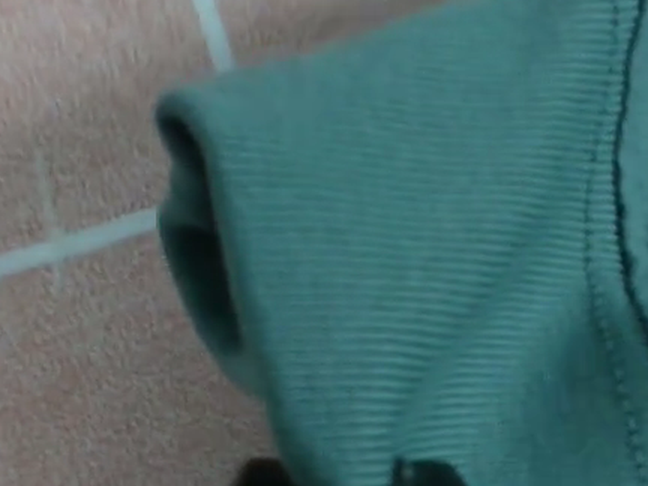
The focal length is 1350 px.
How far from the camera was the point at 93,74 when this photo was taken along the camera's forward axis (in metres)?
0.17

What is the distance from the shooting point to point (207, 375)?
0.560ft

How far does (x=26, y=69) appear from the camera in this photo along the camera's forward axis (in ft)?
0.56

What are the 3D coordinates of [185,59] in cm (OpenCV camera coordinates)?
(-1.8, -2.4, 17.3)

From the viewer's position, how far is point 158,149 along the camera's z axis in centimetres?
17.3

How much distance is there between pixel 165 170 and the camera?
6.78 inches

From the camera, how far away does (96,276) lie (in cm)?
17.1

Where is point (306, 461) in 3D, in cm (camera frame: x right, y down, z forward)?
(-0.1, 1.7, 10.6)

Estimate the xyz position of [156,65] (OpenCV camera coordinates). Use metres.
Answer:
(-0.021, -0.023, 0.173)

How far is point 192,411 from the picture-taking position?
0.17 m

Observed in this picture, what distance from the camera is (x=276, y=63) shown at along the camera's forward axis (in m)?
0.13

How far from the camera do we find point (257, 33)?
0.17 meters
